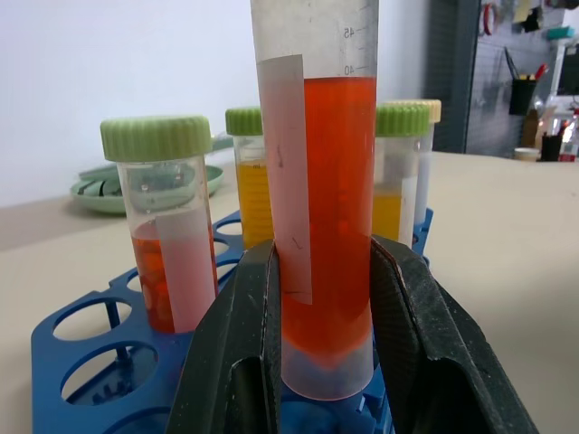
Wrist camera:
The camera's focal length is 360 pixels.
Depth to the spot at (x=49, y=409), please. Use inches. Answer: 3.9 inches.
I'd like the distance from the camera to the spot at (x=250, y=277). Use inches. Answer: 3.1 inches.
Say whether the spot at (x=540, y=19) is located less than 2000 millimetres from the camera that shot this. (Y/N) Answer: Y.
